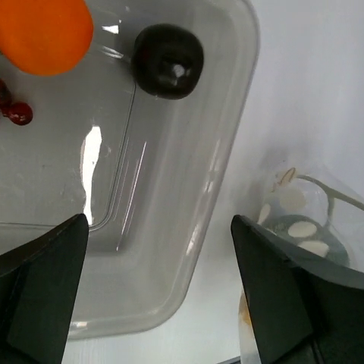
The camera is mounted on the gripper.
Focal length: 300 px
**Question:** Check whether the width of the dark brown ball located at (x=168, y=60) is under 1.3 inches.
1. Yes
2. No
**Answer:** 2

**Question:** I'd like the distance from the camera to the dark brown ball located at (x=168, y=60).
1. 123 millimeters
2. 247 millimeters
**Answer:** 2

